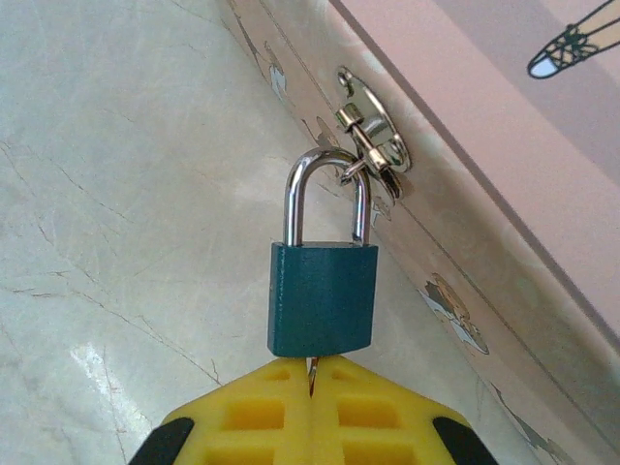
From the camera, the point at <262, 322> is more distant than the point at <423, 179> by 7.0 cm.
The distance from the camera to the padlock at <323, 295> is 8.2 cm.
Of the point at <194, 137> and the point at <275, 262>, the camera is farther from the point at <194, 137>.
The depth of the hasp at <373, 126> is 7.0 cm.
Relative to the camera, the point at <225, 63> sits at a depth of 16.1 cm.
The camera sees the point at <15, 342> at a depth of 14.4 cm.
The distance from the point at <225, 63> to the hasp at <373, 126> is 11.6 cm.
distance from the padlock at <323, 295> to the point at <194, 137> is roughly 10.3 cm
